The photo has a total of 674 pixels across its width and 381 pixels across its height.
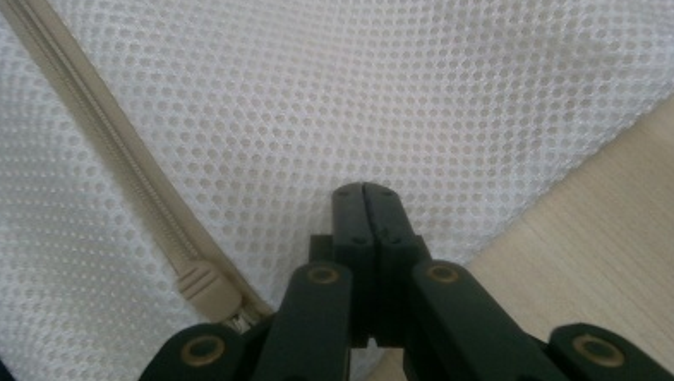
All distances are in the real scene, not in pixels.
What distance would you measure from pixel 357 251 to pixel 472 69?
0.348 ft

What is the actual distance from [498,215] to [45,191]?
15.5 centimetres

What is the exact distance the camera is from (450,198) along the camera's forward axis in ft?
0.444

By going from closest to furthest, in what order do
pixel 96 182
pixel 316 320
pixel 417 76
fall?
1. pixel 316 320
2. pixel 96 182
3. pixel 417 76

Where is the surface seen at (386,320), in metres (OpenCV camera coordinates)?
(0.011, 0.029, 0.082)

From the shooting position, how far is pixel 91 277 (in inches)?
4.56

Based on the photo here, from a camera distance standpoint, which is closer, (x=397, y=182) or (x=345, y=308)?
(x=345, y=308)

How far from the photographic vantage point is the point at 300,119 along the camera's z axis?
0.439ft

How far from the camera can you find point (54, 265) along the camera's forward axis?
121mm

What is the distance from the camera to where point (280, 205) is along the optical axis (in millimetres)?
123

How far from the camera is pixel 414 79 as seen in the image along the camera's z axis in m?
0.154

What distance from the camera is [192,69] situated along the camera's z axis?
129 millimetres

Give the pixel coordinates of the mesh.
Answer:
(393, 86)

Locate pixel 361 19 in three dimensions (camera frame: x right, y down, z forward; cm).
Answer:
(1.0, -7.4, 16.1)

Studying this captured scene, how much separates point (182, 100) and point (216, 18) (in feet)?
0.144

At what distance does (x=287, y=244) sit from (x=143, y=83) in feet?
0.234

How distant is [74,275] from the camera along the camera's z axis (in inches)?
4.66

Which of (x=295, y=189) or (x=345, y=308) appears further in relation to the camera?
(x=295, y=189)
